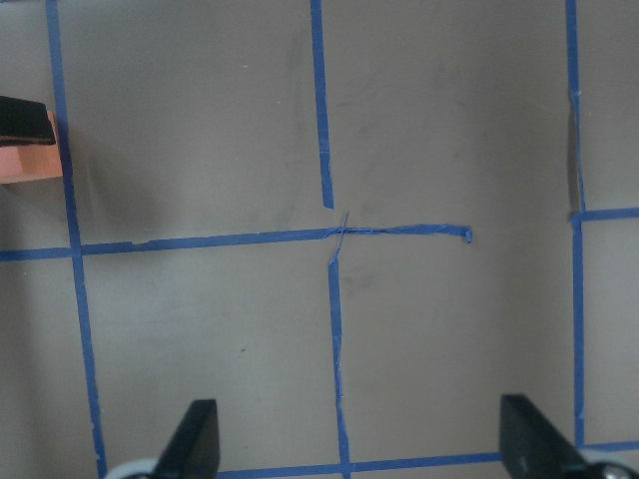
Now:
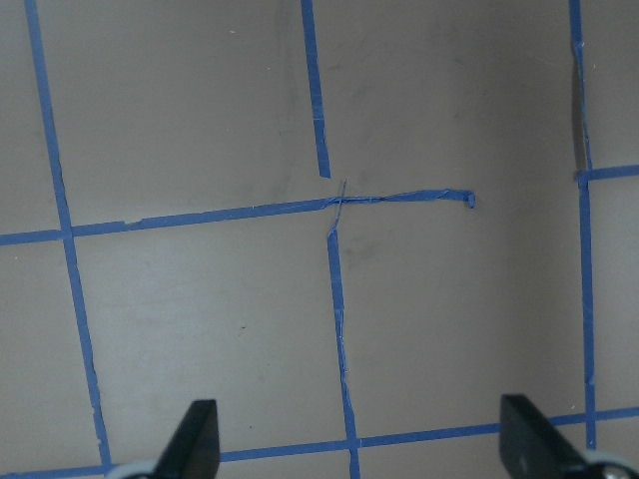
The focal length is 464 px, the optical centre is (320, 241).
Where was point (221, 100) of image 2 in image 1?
[232, 130]
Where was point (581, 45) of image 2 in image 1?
[578, 93]
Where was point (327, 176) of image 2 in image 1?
[331, 206]
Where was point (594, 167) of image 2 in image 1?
[587, 208]
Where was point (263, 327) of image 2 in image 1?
[262, 350]
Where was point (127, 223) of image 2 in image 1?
[135, 243]
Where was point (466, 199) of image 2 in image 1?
[464, 234]
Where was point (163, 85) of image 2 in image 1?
[177, 114]
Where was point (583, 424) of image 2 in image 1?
hidden
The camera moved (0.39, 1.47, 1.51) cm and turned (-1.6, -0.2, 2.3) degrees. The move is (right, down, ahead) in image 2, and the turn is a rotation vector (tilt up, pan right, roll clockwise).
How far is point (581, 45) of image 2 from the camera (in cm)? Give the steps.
In image 1: (578, 93)
Lens distortion: small
Corrected for the turn = (578, 93) rotated by (1.6, 0.2, -2.3) degrees = (576, 68)
Shift in y = 68 - 45 = 23 px
Pixels from centre = 68 - 241 = -173 px
Depth = (focal length * move down - pixels from centre * move ahead) / shift = (464 * 1.47 - (-173) * 1.51) / 23 = (682.08 - (-261.23)) / 23 = 943.31 / 23 = 41.0 cm
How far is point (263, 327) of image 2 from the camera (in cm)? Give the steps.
In image 1: (262, 350)
Lens distortion: small
Corrected for the turn = (262, 350) rotated by (1.6, 0.2, -2.3) degrees = (268, 339)
Shift in y = 339 - 327 = 12 px
Pixels from centre = 339 - 241 = 98 px
Depth = (focal length * move down - pixels from centre * move ahead) / shift = (464 * 1.47 - 98 * 1.51) / 12 = (682.08 - 147.98) / 12 = 534.1 / 12 = 44.5 cm
